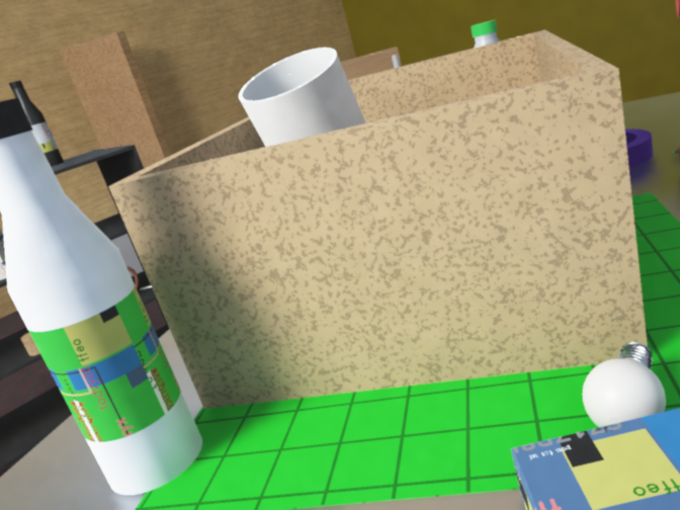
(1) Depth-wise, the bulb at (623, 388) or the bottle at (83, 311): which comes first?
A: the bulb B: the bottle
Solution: A
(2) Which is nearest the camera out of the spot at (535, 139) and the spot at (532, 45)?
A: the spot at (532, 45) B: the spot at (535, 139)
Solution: B
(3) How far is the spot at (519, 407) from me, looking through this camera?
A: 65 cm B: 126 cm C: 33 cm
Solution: C
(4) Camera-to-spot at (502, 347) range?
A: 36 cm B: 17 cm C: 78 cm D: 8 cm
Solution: A
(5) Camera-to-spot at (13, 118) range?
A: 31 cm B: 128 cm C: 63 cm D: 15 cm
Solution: A
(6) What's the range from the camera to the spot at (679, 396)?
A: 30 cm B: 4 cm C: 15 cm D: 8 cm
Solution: A
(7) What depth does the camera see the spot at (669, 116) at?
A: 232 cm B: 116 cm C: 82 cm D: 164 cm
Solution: C
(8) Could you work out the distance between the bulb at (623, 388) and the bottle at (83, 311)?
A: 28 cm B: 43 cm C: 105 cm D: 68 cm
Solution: A
